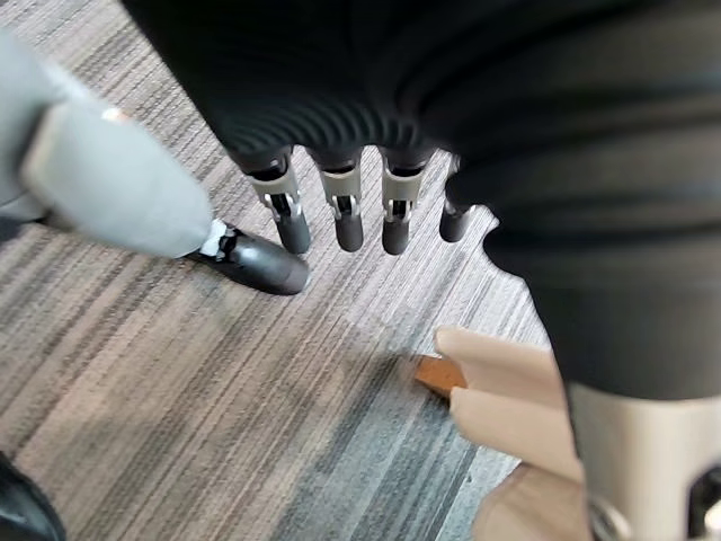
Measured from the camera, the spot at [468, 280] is 53.2 cm away.
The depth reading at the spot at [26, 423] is 35.8 cm.
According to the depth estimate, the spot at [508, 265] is 6.7 cm from the camera.
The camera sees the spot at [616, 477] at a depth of 8.0 cm.
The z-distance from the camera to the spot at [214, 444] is 40.9 cm.
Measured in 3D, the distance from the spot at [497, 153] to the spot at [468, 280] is 49.2 cm.
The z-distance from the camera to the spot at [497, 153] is 5.8 cm.
